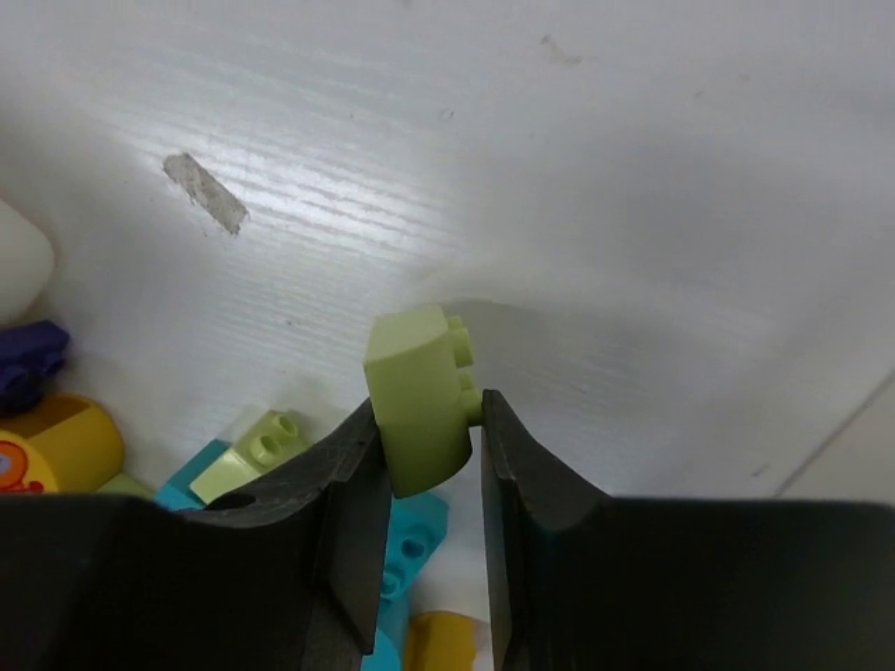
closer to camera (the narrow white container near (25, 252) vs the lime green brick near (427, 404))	The lime green brick.
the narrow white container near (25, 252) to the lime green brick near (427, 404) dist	145mm.
